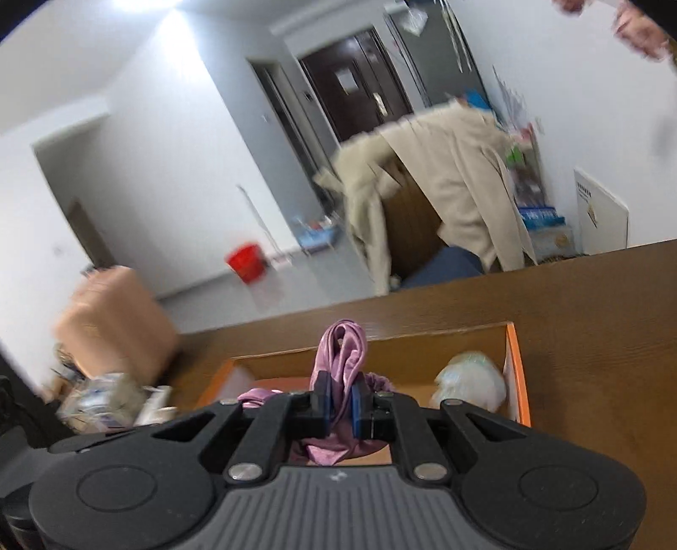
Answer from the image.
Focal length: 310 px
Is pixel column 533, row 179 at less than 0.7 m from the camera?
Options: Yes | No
No
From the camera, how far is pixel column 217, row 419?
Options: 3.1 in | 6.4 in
3.1 in
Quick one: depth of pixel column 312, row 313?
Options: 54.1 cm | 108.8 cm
54.1 cm
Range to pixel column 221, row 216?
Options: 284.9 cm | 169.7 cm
284.9 cm
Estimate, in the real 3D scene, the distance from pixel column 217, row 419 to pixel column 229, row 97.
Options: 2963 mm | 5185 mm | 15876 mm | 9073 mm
2963 mm
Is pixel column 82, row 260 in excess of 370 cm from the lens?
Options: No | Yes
No
